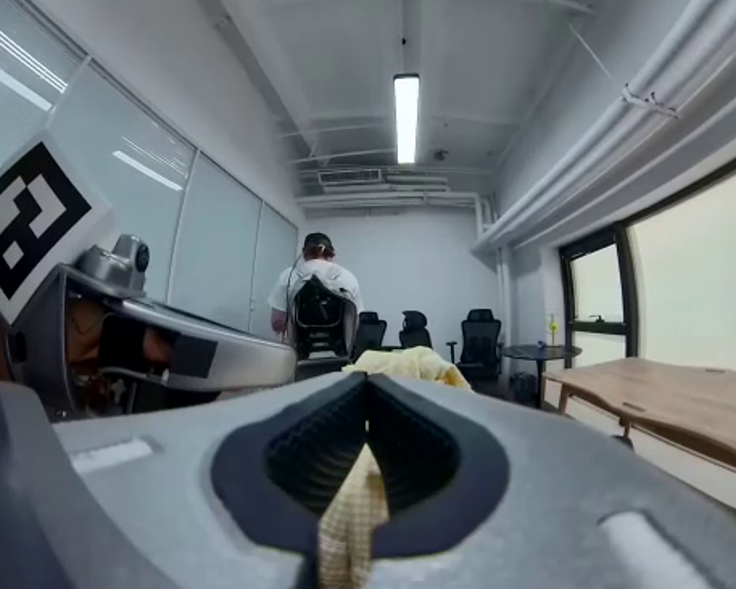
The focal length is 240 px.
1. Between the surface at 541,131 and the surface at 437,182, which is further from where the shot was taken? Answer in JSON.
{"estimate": "surface at 437,182"}
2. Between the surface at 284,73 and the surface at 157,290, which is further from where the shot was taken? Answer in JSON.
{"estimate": "surface at 284,73"}
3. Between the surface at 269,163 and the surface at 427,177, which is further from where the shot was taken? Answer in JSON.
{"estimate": "surface at 427,177"}
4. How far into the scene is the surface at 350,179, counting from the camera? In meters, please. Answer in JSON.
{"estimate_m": 3.45}
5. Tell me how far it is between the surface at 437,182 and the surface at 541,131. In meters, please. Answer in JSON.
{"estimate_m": 1.77}
